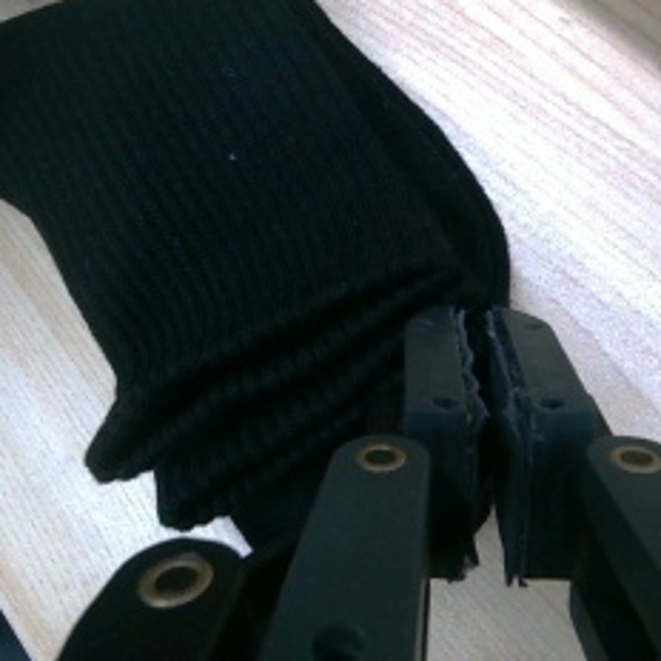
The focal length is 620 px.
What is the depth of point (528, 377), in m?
0.076
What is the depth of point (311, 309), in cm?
11.0
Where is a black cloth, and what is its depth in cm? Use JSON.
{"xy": [252, 198], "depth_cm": 12.2}
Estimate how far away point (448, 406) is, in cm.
7.3
